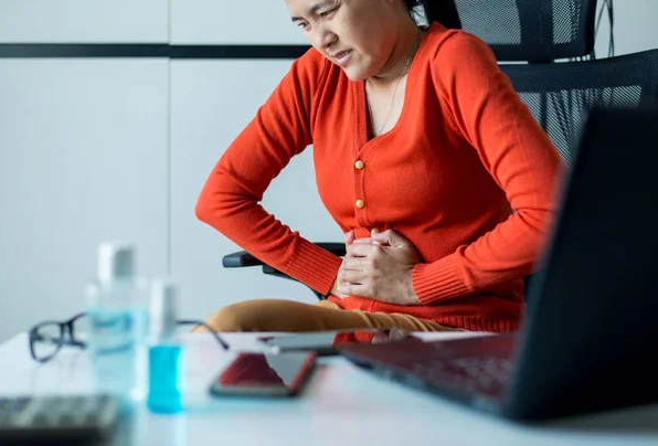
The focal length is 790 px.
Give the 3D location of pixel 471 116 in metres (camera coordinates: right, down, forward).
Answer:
(0.21, -0.16, 1.19)

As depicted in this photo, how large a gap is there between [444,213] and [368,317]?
0.83ft

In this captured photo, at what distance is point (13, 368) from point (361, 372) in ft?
1.05

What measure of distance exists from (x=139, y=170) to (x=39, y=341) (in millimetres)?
1718

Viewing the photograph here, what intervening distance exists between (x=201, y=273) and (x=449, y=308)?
1378 mm

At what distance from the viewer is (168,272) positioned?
249 centimetres

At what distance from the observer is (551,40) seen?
161 centimetres

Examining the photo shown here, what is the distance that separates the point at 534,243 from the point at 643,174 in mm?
682

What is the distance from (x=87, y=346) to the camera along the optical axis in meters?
0.71

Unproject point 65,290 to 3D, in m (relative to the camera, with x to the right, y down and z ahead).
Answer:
(-0.83, 0.21, 2.50)

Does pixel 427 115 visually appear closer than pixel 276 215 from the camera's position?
Yes

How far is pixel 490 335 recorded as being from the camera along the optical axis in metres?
0.77

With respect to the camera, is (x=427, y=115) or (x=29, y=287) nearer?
(x=427, y=115)

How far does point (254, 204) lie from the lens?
150 cm

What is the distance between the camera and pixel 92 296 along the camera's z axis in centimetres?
59

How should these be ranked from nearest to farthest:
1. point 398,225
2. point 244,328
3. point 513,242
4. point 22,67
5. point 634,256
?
point 634,256, point 244,328, point 513,242, point 398,225, point 22,67

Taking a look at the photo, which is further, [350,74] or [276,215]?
[276,215]

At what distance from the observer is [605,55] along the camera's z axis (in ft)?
8.19

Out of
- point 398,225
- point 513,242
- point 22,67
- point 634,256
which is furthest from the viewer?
point 22,67

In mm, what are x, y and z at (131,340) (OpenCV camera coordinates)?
(-152, 91, 614)

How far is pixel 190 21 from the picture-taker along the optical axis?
245 cm

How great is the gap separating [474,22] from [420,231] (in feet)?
1.92

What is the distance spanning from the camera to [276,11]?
8.06ft
